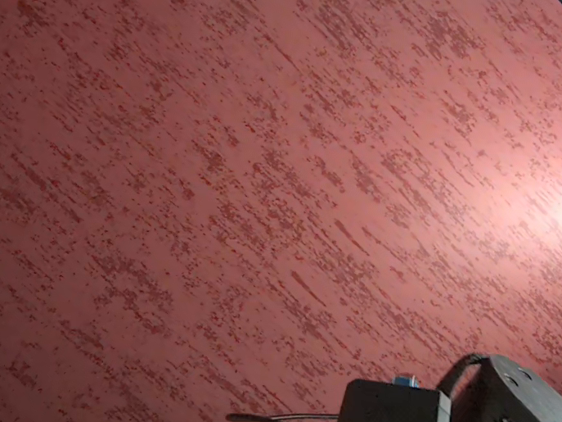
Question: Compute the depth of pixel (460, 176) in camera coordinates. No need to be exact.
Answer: The distance between the lens and pixel (460, 176) is 73 centimeters.

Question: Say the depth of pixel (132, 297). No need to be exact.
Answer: Pixel (132, 297) is at a depth of 74 centimeters.

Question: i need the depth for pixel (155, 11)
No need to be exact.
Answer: In camera coordinates, pixel (155, 11) has a depth of 72 centimeters.

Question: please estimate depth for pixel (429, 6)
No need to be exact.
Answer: From the lens, pixel (429, 6) is about 72 centimeters away.

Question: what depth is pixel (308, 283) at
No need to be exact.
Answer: Measured from the camera, pixel (308, 283) is 74 centimeters away.

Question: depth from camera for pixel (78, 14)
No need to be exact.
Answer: The camera sees pixel (78, 14) at a depth of 72 centimeters.

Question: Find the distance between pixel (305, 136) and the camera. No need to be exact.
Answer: Relative to the camera, pixel (305, 136) sits at a depth of 73 centimeters.

